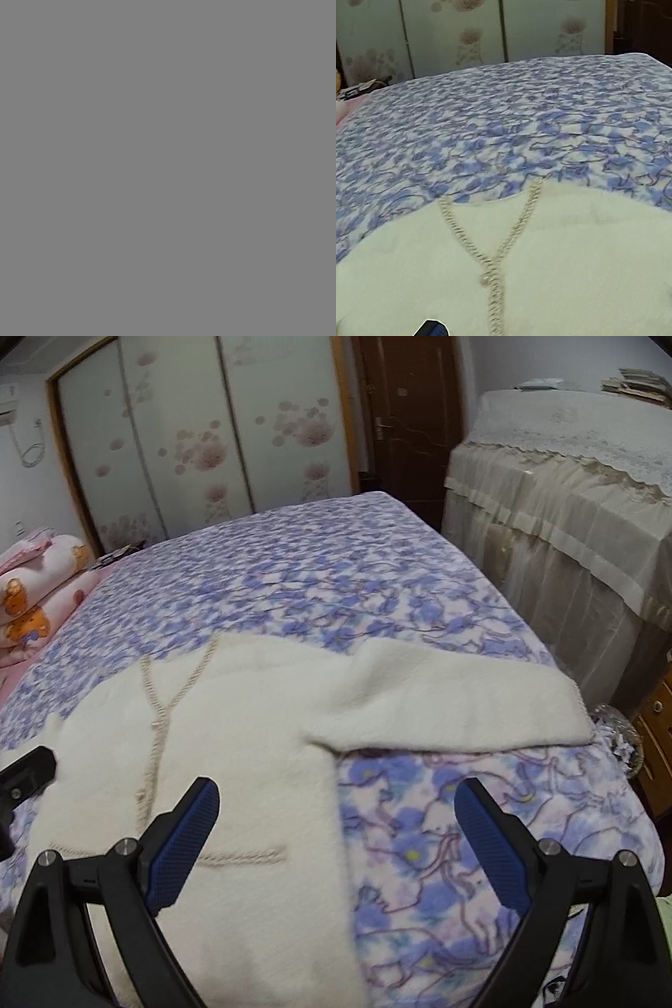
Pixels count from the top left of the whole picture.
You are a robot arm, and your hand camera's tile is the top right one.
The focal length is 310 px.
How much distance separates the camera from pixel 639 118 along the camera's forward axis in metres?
0.780

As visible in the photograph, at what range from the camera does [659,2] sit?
7.465 ft

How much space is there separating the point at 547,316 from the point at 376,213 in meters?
0.448

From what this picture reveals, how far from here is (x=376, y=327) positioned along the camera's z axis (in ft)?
1.246

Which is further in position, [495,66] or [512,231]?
[495,66]

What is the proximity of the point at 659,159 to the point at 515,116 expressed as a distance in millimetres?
435

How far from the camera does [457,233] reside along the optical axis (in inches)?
20.19

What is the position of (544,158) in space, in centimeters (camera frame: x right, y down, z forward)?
(8.7, -2.0, 66.6)

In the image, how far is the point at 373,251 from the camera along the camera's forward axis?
51.8 centimetres

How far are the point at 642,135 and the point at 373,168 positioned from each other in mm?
711

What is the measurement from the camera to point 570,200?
1.724 feet

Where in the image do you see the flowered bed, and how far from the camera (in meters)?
(554, 131), 0.778 meters

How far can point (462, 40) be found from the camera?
210.9 cm

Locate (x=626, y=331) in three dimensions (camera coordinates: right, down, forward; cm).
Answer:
(14.1, 19.1, 31.0)

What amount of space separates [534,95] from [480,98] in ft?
0.660

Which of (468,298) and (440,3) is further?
(440,3)

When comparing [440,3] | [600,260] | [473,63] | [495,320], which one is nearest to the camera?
[495,320]

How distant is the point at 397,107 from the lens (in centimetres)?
128.1

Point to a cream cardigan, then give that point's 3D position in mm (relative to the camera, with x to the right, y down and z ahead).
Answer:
(585,328), at (94, 190, 326)
